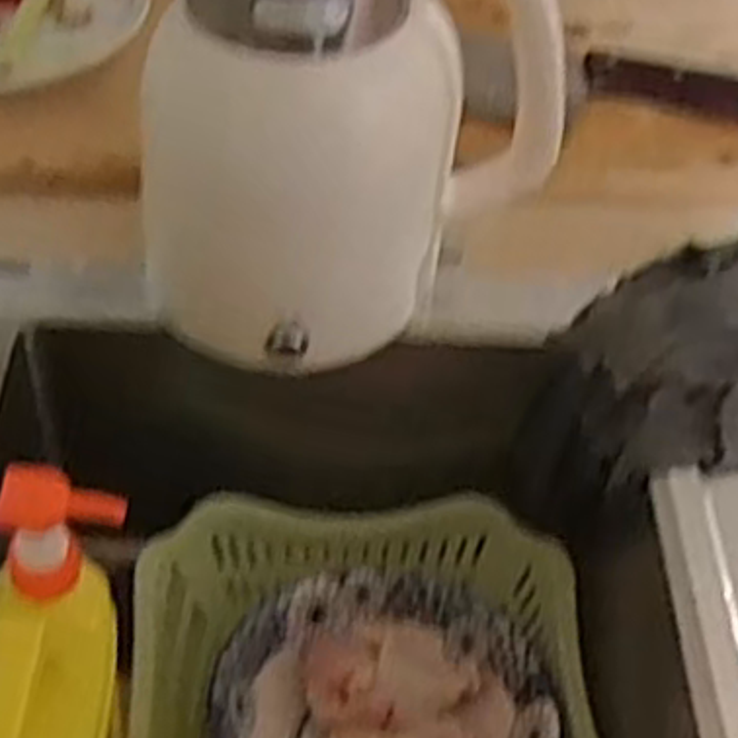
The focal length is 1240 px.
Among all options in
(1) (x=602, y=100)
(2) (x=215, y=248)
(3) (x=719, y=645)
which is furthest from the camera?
(1) (x=602, y=100)

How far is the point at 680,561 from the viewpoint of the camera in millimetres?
598

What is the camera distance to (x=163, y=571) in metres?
0.71

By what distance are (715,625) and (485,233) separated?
0.29m

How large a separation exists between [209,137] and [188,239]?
0.06 m

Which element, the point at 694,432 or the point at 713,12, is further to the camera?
the point at 713,12

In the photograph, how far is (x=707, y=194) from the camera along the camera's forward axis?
784 millimetres

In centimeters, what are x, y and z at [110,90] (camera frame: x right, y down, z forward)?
(-15.5, -16.5, 74.4)

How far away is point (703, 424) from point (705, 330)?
51mm

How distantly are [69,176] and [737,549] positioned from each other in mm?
421

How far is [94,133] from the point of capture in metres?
0.73

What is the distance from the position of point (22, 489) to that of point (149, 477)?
25.0 centimetres

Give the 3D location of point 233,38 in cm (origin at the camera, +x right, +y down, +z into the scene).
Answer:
(-6.2, -14.9, 57.3)

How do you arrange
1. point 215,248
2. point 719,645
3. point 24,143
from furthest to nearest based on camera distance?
point 24,143 → point 215,248 → point 719,645

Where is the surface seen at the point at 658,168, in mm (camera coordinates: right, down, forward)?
(171, -118, 787)

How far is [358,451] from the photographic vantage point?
0.79 meters

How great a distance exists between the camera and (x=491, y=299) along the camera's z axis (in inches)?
29.81

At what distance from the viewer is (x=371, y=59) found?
58.2 centimetres

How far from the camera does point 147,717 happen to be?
65.8cm

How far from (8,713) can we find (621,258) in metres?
0.47

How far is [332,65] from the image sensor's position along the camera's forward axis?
0.58 metres

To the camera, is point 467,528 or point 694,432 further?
point 467,528

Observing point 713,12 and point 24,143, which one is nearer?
point 24,143
